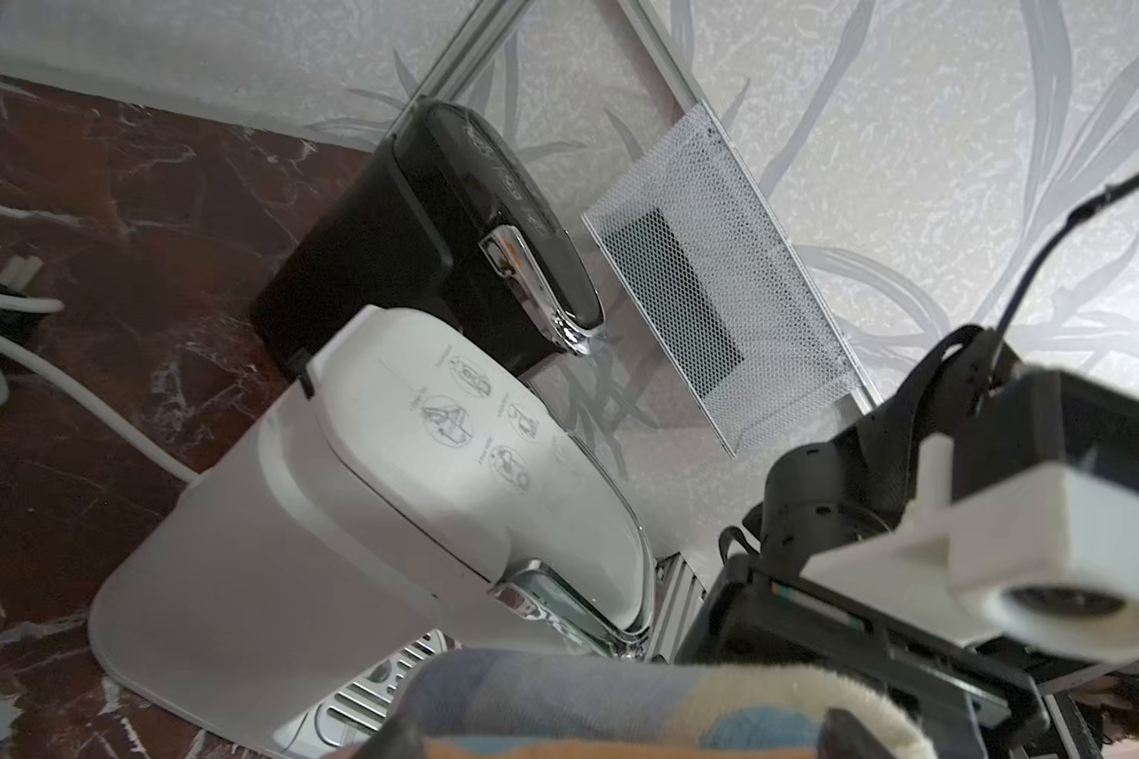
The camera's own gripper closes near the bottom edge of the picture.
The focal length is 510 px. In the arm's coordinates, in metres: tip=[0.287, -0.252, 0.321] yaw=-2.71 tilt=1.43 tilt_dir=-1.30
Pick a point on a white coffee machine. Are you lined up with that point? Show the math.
White coffee machine: pixel (339, 502)
Where the gripper would land if lowered straight down: below the picture
Offset right in the picture ≈ -0.043 m
Offset up in the picture ≈ 0.095 m
Picture right, in the arm's axes = (cos(yaw), sin(yaw)) = (cos(-2.71), sin(-2.71)) = (-0.908, -0.418)
Picture up, in the arm's axes = (-sin(yaw), cos(yaw)) = (0.418, -0.908)
Move = offset right × picture right + offset up × picture up = -0.043 × (-0.908, -0.418) + 0.095 × (0.418, -0.908) = (0.079, -0.068) m
New position = tip + move = (0.287, -0.252) + (0.079, -0.068) = (0.366, -0.320) m
Length of the move = √(0.079² + (-0.068)²) = 0.104 m
Lined up (within 0.02 m)? 0.104 ≥ 0.02, so no
